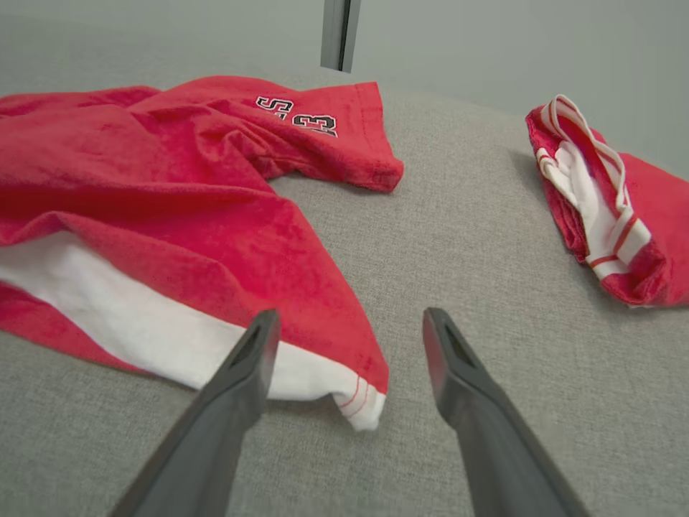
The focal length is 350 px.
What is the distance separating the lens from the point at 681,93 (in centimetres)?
64.5

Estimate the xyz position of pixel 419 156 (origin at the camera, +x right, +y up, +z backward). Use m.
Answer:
(0.059, 0.079, -0.284)

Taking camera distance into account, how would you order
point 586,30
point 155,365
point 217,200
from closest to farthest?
point 155,365
point 217,200
point 586,30

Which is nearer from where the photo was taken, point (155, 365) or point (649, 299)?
point (155, 365)

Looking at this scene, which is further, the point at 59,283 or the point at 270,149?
the point at 270,149

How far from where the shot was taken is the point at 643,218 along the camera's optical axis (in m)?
0.22

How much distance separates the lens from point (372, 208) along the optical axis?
22.7 cm

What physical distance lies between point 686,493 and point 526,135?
322 mm

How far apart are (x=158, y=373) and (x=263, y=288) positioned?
0.06 meters

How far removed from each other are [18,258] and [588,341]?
0.29 metres

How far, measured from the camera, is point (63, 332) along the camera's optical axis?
154 millimetres

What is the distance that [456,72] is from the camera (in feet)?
2.32

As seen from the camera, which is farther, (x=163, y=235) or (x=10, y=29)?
(x=10, y=29)

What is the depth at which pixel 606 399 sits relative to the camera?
0.17 meters

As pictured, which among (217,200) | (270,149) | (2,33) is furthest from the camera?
(2,33)

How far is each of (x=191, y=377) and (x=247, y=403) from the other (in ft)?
0.26

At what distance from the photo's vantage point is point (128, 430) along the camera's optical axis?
0.14m

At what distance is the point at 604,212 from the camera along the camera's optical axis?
0.22 meters

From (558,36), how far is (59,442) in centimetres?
84.2

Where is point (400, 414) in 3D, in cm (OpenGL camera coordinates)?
(2.4, -6.8, -14.8)

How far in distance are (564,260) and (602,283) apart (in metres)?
0.03

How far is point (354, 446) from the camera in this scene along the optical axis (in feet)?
0.45

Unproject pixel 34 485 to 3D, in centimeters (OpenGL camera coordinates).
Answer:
(-11.8, -8.6, -12.2)
